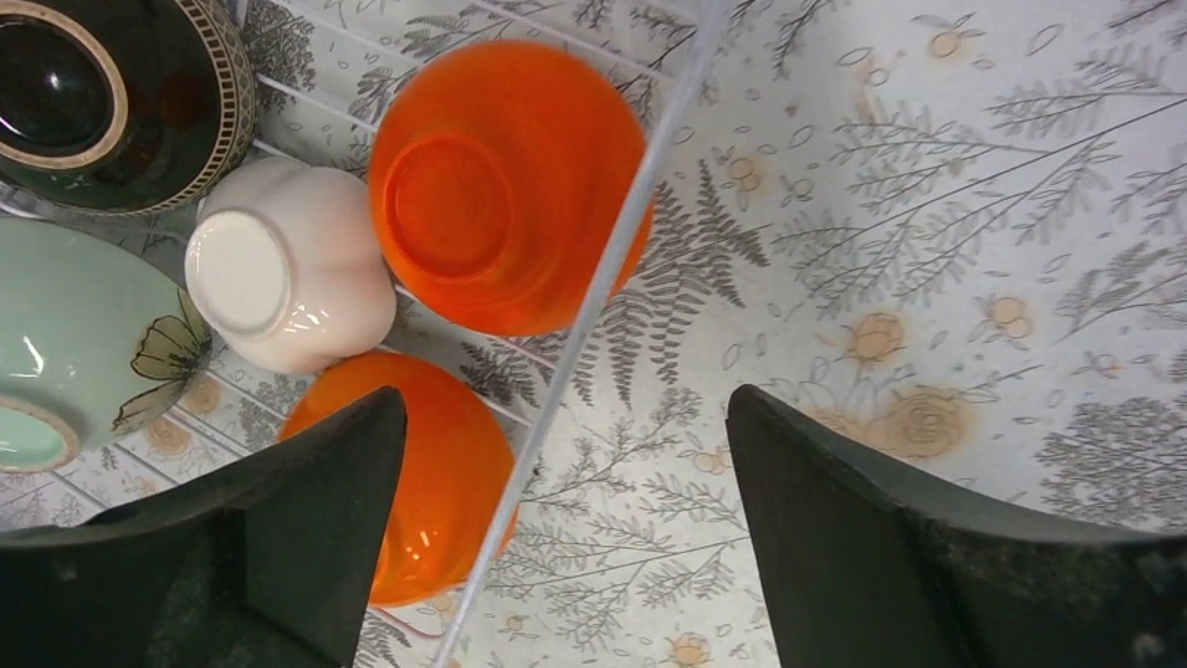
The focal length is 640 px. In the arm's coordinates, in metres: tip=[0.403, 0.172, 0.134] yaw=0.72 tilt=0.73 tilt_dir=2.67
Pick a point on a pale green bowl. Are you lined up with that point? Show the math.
Pale green bowl: pixel (43, 336)
Where the gripper would land if it went straight down: (665, 305)
Gap right in the picture ≈ -0.221 m
Gap up in the picture ≈ -0.005 m
Picture right, in the arm's axes = (cos(yaw), sin(yaw)) = (cos(0.72), sin(0.72)) = (0.752, 0.659)
Picture up, in the arm's axes = (-sin(yaw), cos(yaw)) = (-0.659, 0.752)
Move = gap right × picture right + gap up × picture up = -0.221 × (0.752, 0.659) + (-0.005) × (-0.659, 0.752) = (-0.163, -0.149) m
New position = tip + move = (0.403, 0.172) + (-0.163, -0.149) = (0.240, 0.023) m
Length of the move = √((-0.163)² + (-0.149)²) = 0.221 m
Lined up (within 0.02 m)? 0.221 ≥ 0.02, so no
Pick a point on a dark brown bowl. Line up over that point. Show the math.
Dark brown bowl: pixel (72, 80)
Where the gripper would land if it went straight down: (665, 305)
Gap right in the picture ≈ -0.184 m
Gap up in the picture ≈ 0.086 m
Picture right, in the arm's axes = (cos(yaw), sin(yaw)) = (cos(0.72), sin(0.72)) = (0.752, 0.659)
Picture up, in the arm's axes = (-sin(yaw), cos(yaw)) = (-0.659, 0.752)
Move = gap right × picture right + gap up × picture up = -0.184 × (0.752, 0.659) + 0.086 × (-0.659, 0.752) = (-0.195, -0.057) m
New position = tip + move = (0.403, 0.172) + (-0.195, -0.057) = (0.208, 0.115) m
Length of the move = √((-0.195)² + (-0.057)²) = 0.203 m
Lined up before the move (within 0.02 m)? 0.203 ≥ 0.02, so no
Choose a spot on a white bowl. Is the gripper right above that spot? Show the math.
White bowl: pixel (286, 272)
Where the gripper would land if it went straight down: (665, 305)
Gap right in the picture ≈ -0.136 m
Gap up in the picture ≈ 0.018 m
Picture right, in the arm's axes = (cos(yaw), sin(yaw)) = (cos(0.72), sin(0.72)) = (0.752, 0.659)
Picture up, in the arm's axes = (-sin(yaw), cos(yaw)) = (-0.659, 0.752)
Move = gap right × picture right + gap up × picture up = -0.136 × (0.752, 0.659) + 0.018 × (-0.659, 0.752) = (-0.114, -0.076) m
New position = tip + move = (0.403, 0.172) + (-0.114, -0.076) = (0.289, 0.096) m
Length of the move = √((-0.114)² + (-0.076)²) = 0.137 m
Lined up (within 0.02 m)? 0.137 ≥ 0.02, so no
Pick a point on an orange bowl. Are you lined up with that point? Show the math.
Orange bowl: pixel (506, 181)
Where the gripper would land if it went straight down: (665, 305)
Gap right in the picture ≈ -0.035 m
Gap up in the picture ≈ 0.051 m
Picture right, in the arm's axes = (cos(yaw), sin(yaw)) = (cos(0.72), sin(0.72)) = (0.752, 0.659)
Picture up, in the arm's axes = (-sin(yaw), cos(yaw)) = (-0.659, 0.752)
Move = gap right × picture right + gap up × picture up = -0.035 × (0.752, 0.659) + 0.051 × (-0.659, 0.752) = (-0.060, 0.015) m
New position = tip + move = (0.403, 0.172) + (-0.060, 0.015) = (0.343, 0.187) m
Length of the move = √((-0.060)² + 0.015²) = 0.062 m
Lined up (within 0.02 m)? 0.062 ≥ 0.02, so no
